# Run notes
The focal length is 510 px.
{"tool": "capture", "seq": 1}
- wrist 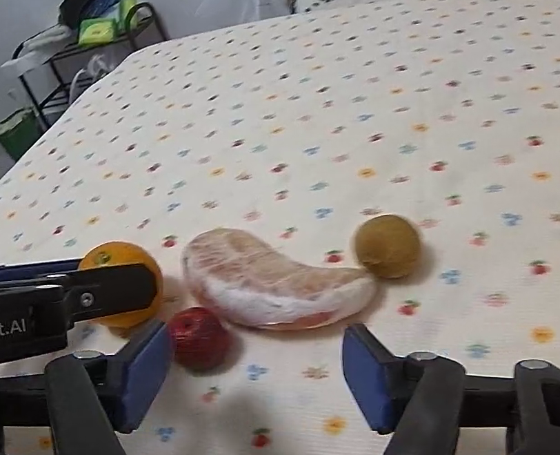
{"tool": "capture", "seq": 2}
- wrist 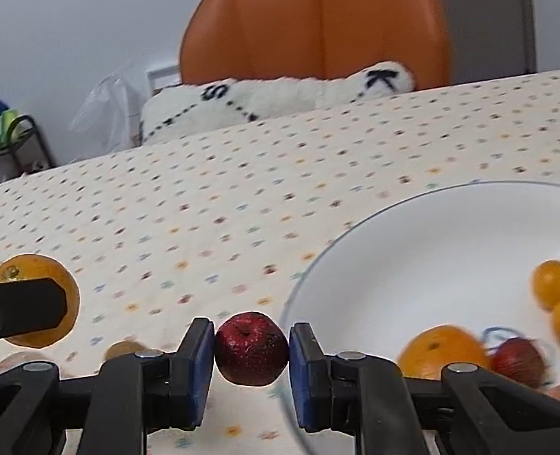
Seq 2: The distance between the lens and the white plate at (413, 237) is 0.274 metres.
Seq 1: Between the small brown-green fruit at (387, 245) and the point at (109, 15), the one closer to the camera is the small brown-green fruit at (387, 245).
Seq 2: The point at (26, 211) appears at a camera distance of 0.489 metres.
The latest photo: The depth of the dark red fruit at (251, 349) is 0.128 metres.
